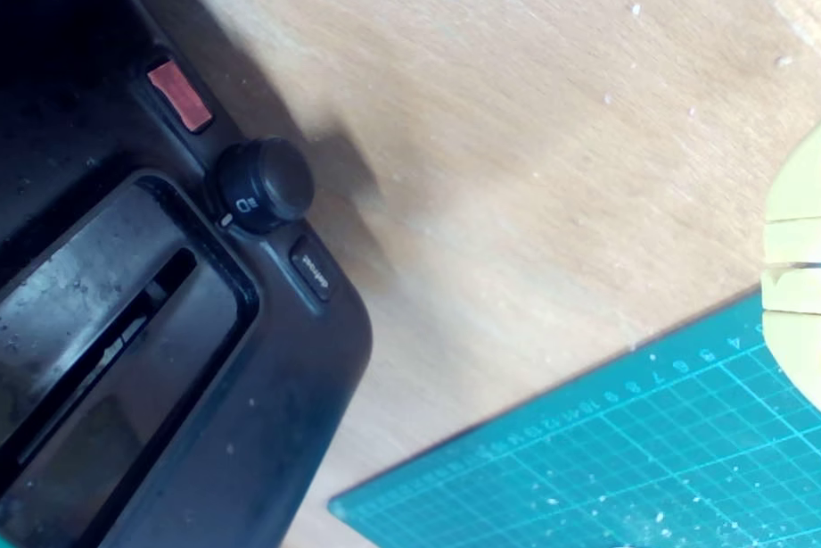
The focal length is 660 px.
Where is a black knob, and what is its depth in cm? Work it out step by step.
Location: (263, 178)
Endpoints: (219, 194), (312, 177)
Size in the image = sqrt((312 - 219)^2 + (194 - 177)^2) = 95 px
Actual size: about 3.8 cm
Depth = focal length * actual size / size in the image = 660 * 3.8 / 95 = 26.4 cm
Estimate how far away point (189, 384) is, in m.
0.231
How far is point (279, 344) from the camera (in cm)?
26.7
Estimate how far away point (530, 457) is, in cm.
40.8
